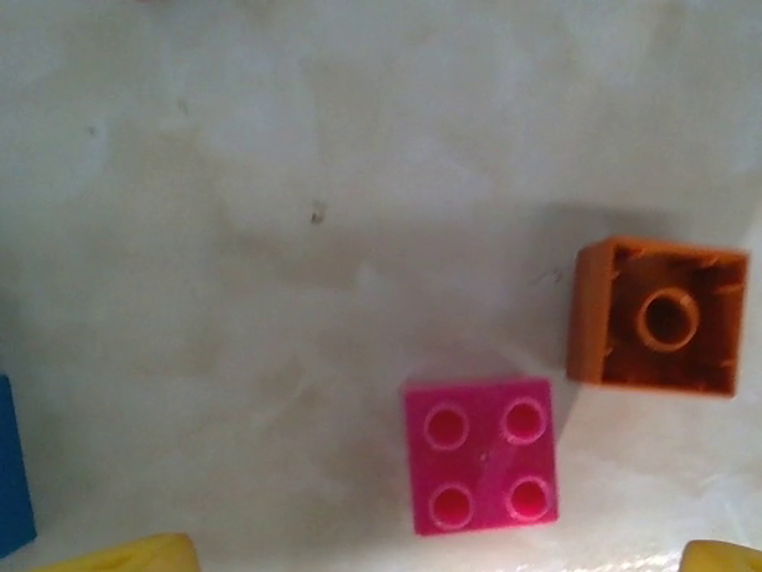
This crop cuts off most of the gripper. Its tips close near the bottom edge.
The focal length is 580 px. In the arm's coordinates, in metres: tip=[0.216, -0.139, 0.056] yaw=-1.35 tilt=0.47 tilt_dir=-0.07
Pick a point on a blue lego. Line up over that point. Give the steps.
Blue lego: pixel (5, 524)
Going straight down, the gripper lands at: (419, 522)
Offset right in the picture: about -0.086 m
Offset up in the picture: about -0.001 m
Picture right, in the arm's axes = (cos(yaw), sin(yaw)) = (cos(-1.35), sin(-1.35)) = (0.219, -0.976)
Picture up, in the arm's axes = (-sin(yaw), cos(yaw)) = (0.976, 0.219)
Move = offset right * picture right + offset up * picture up = -0.086 * (0.219, -0.976) + (-0.001) * (0.976, 0.219) = (-0.020, 0.084) m
Target = tip + move = (0.216, -0.139) + (-0.020, 0.084) = (0.196, -0.055) m
Length of the move = sqrt((-0.020)^2 + 0.084^2) = 0.086 m
Lined up already (within 0.02 m)? 0.086 >= 0.02, so no
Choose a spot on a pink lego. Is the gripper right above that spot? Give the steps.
Pink lego: pixel (479, 436)
Going straight down, the gripper lands at: (419, 522)
Offset right in the picture: about 0.012 m
Offset up in the picture: about 0.018 m
Picture right, in the arm's axes = (cos(yaw), sin(yaw)) = (cos(-1.35), sin(-1.35)) = (0.219, -0.976)
Picture up, in the arm's axes = (-sin(yaw), cos(yaw)) = (0.976, 0.219)
Move = offset right * picture right + offset up * picture up = 0.012 * (0.219, -0.976) + 0.018 * (0.976, 0.219) = (0.020, -0.008) m
Target = tip + move = (0.216, -0.139) + (0.020, -0.008) = (0.236, -0.147) m
Length of the move = sqrt(0.020^2 + (-0.008)^2) = 0.022 m
Lined up (within 0.02 m)? 0.022 >= 0.02, so no
